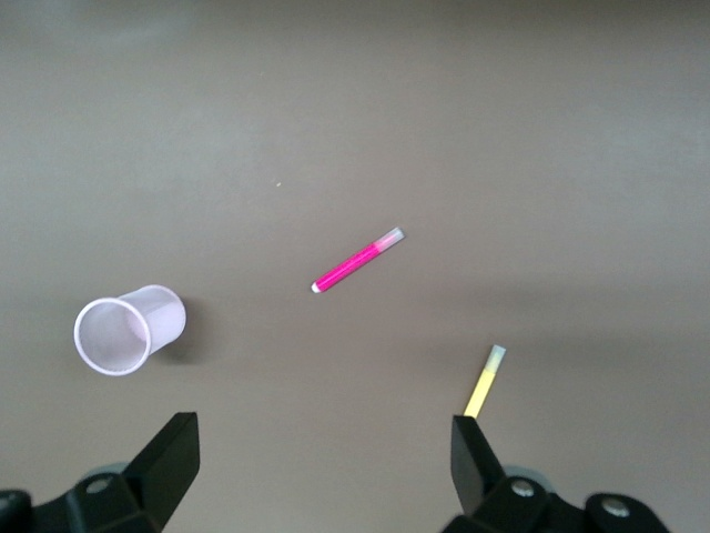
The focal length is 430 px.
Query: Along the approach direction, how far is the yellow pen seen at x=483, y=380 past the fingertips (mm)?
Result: 379mm.
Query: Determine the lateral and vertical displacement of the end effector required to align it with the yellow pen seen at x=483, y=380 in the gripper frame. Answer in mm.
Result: Right by 177mm; down by 131mm.
